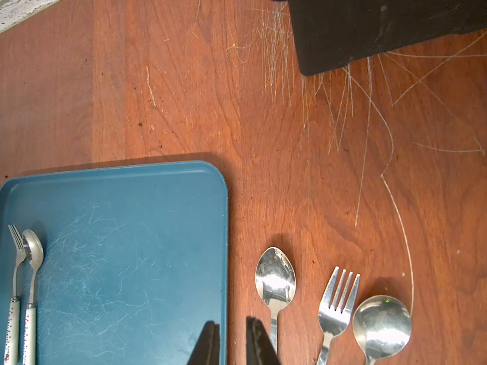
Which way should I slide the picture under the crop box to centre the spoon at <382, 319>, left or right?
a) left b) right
a)
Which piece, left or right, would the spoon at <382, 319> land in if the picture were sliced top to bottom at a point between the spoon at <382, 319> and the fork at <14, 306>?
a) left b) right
b)
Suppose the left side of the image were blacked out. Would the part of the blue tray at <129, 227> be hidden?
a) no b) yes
b)
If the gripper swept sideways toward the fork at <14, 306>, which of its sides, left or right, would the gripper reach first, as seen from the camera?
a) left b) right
b)
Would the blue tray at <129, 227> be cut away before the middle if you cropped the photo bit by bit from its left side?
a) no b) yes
b)
